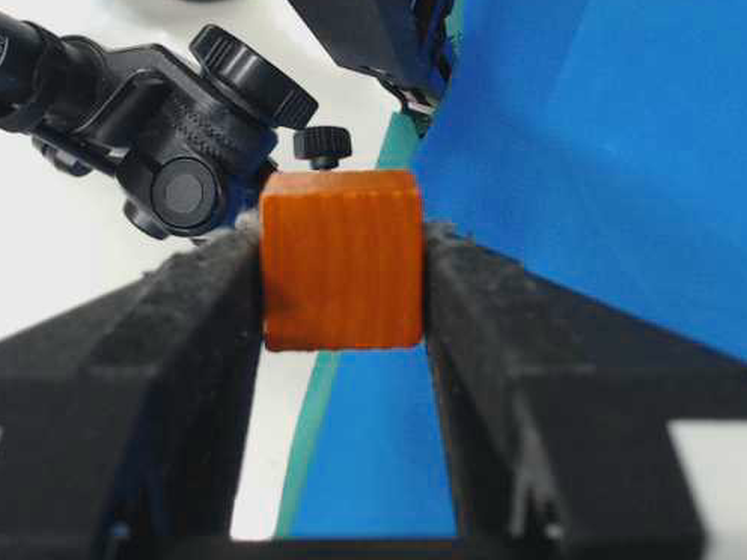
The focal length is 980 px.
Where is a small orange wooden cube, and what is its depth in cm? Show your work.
Pixel: (341, 229)
Endpoints: (262, 261), (422, 261)
Apparent size = 422 - 262 = 160 px
Actual size: about 2.5 cm
Depth = focal length * actual size / apparent size = 980 * 2.5 / 160 = 15.3 cm
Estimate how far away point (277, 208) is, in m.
0.149
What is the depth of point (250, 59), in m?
0.292
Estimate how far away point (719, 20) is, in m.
0.403
